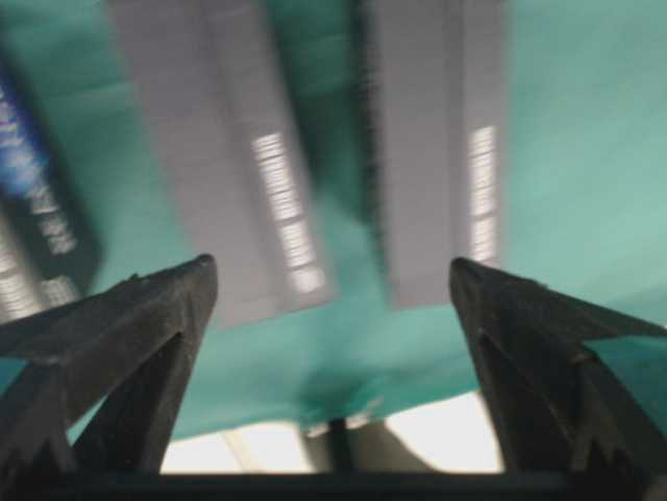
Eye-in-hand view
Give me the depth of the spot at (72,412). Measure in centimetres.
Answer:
That's 10.6 centimetres.
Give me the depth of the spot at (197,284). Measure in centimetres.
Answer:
That's 16.8 centimetres.
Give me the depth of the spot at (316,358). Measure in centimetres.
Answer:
That's 41.1 centimetres.
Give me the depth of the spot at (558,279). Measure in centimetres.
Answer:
That's 40.8 centimetres.
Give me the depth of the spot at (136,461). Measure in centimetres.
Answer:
That's 12.6 centimetres.
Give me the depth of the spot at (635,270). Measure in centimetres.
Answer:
That's 41.4 centimetres.
